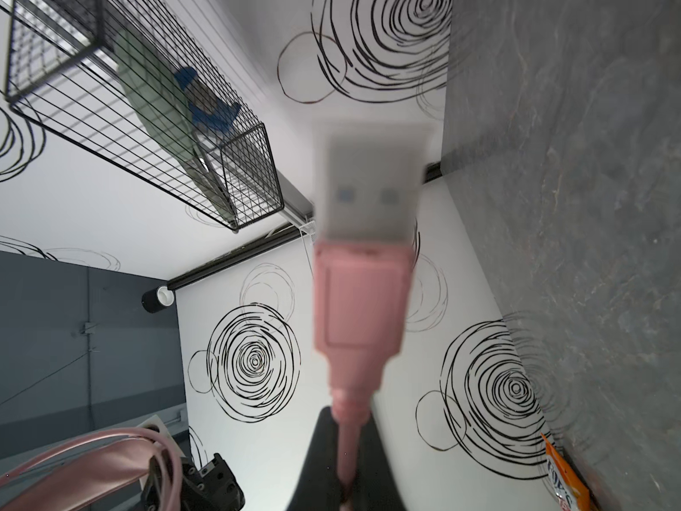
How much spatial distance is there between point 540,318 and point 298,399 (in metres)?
0.635

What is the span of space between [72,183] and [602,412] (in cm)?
86.1

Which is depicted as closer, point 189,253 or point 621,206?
point 621,206

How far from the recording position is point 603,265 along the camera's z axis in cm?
25.0

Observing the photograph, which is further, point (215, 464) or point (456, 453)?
point (456, 453)

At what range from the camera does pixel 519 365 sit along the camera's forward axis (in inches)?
26.34

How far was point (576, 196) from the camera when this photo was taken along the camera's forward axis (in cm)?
25.4

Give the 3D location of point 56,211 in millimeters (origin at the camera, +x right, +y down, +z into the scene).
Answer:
(-552, -81, 566)

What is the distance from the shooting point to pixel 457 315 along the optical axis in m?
0.732

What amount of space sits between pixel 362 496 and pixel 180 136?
0.297 metres

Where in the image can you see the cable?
(345, 444)

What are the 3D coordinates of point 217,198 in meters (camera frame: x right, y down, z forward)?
(-0.156, -0.067, 0.368)

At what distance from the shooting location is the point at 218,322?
0.938m

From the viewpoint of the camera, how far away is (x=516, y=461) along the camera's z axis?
634 mm

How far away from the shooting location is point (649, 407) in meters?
0.252

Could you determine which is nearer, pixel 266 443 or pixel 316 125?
pixel 316 125

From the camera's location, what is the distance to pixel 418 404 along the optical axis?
71.7 centimetres

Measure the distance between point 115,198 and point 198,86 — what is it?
423 millimetres
